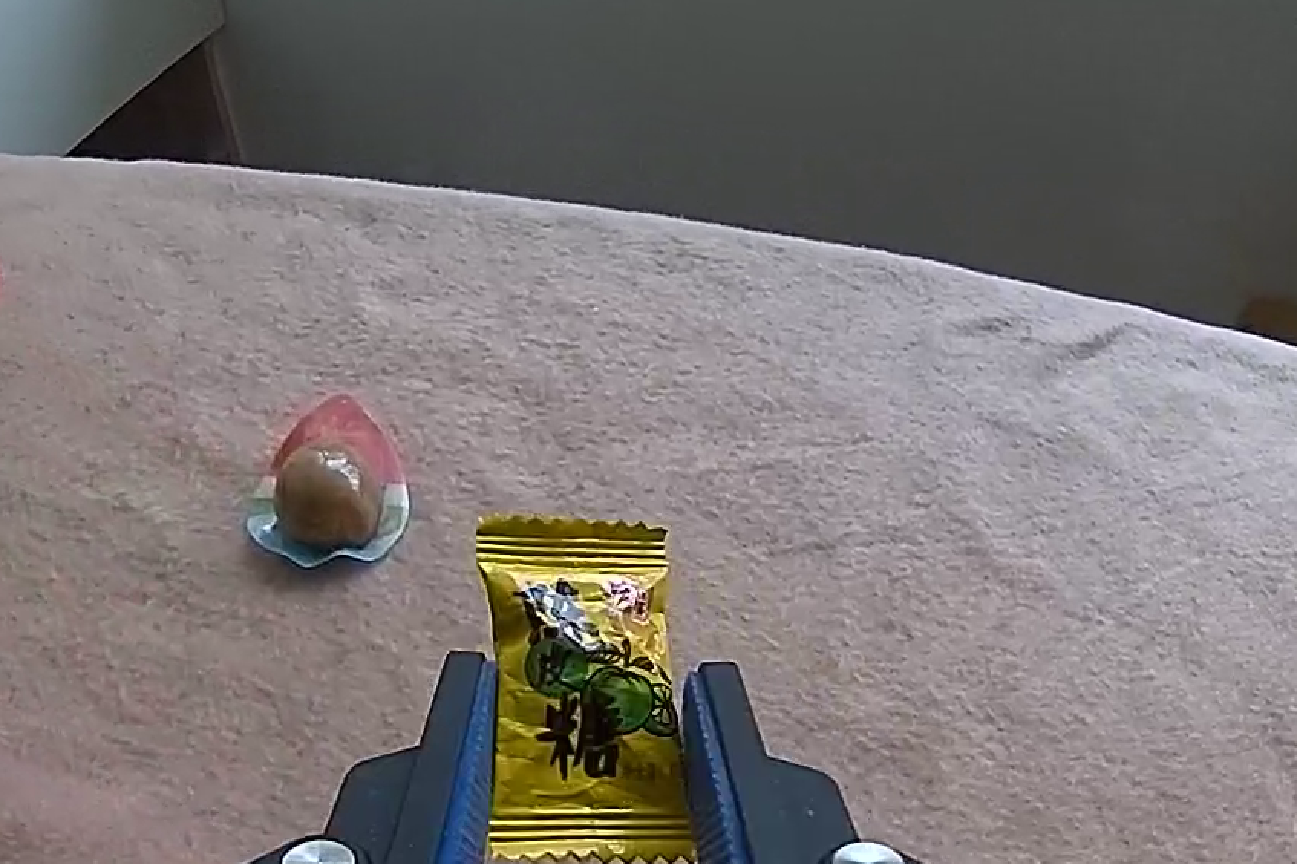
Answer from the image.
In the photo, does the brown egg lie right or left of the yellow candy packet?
left
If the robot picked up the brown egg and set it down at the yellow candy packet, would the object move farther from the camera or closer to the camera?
closer
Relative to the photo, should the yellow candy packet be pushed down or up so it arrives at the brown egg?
up
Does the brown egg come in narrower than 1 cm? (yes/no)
No.
